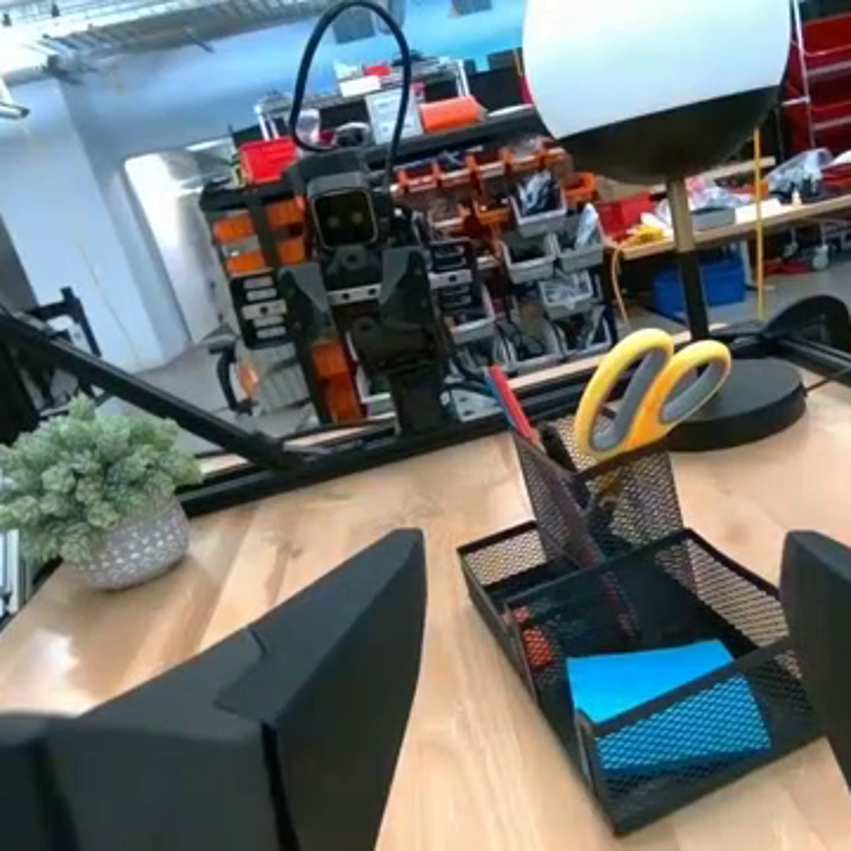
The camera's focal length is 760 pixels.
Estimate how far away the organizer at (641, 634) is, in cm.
36.9
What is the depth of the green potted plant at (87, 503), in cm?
56.0
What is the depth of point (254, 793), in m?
0.055
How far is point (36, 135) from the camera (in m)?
4.983
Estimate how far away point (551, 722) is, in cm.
35.2
